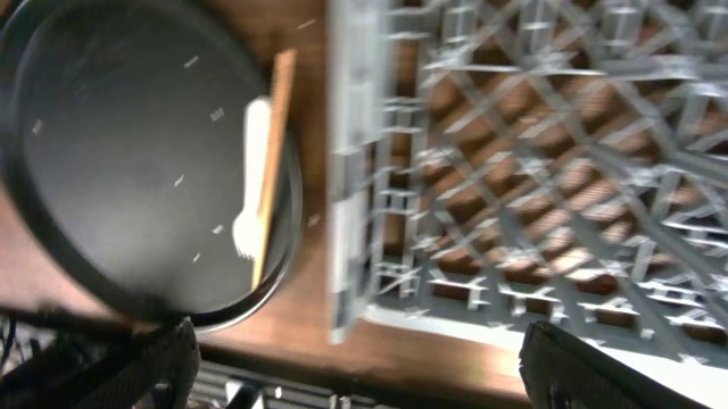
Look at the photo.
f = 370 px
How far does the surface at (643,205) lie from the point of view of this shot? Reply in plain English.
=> The distance between the lens and the surface at (643,205) is 268 millimeters.
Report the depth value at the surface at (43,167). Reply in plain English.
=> The distance from the camera to the surface at (43,167) is 419 millimeters.
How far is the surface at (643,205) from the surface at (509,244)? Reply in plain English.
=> The surface at (509,244) lies at a distance from the surface at (643,205) of about 98 millimeters.
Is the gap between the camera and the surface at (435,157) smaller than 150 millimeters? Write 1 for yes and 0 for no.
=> 0
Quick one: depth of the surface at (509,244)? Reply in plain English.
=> The camera sees the surface at (509,244) at a depth of 311 millimeters.
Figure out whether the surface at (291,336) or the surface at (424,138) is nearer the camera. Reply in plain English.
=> Looking at the surface at (424,138) and the surface at (291,336), the camera sits closer to the surface at (424,138).
